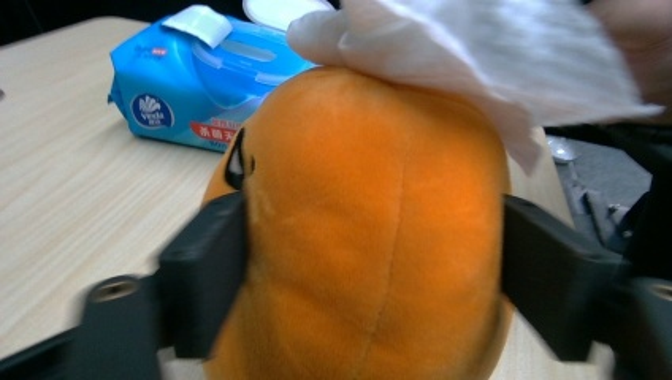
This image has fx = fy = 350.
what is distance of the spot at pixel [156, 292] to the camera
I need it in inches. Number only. 2.5
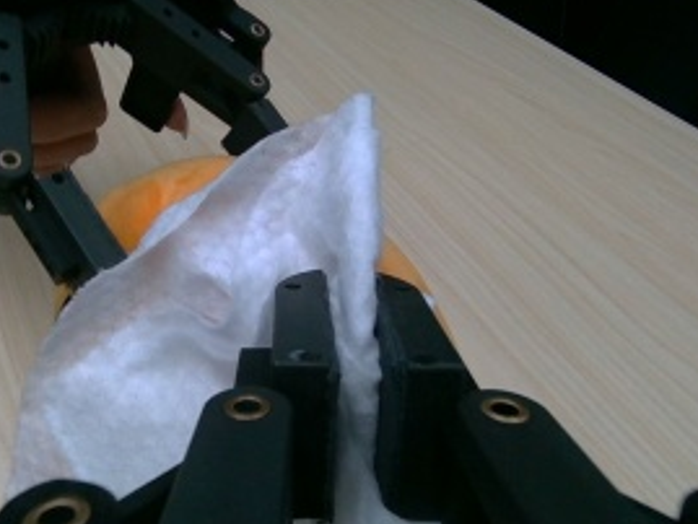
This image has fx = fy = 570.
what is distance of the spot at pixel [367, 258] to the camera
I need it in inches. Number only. 4.0
